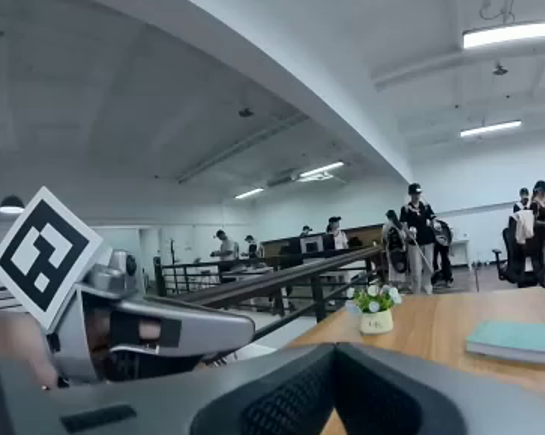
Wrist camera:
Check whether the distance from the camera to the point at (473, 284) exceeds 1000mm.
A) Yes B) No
A) Yes

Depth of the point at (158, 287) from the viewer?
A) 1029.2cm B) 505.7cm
B) 505.7cm

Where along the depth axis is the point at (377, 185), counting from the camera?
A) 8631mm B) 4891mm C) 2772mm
B) 4891mm

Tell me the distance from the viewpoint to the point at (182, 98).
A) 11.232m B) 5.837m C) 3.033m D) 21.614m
C) 3.033m

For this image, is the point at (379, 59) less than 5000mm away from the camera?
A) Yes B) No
A) Yes

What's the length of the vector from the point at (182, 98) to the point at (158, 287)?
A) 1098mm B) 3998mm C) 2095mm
B) 3998mm

